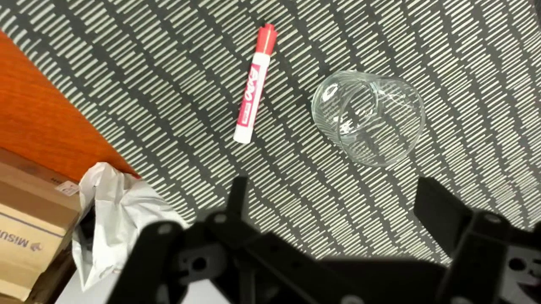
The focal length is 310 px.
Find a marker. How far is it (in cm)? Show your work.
Location: (267, 34)
Edge pixels: (241, 143), (269, 24)
Size in pixels = √((269 − 241)² + (143 − 24)²) = 122 px
Real size ≈ 12.0 cm
Distance = focal length × real size ÷ size in pixels = 310 × 12.0 ÷ 122 = 30.5 cm
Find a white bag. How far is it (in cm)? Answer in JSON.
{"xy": [130, 205], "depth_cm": 78.0}
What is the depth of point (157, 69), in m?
0.303
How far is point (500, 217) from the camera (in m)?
0.116
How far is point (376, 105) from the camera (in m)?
0.355
